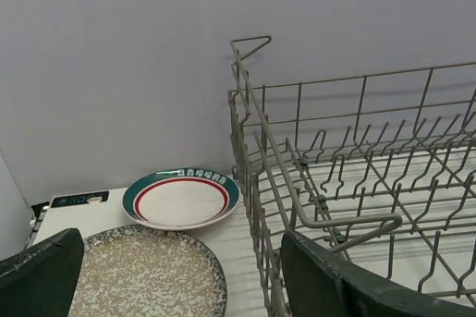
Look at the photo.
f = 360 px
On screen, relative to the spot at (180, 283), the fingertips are higher.
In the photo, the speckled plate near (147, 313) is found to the left of the gripper.
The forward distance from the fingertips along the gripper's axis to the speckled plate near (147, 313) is 0.10 metres.
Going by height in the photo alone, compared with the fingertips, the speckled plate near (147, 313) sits lower.
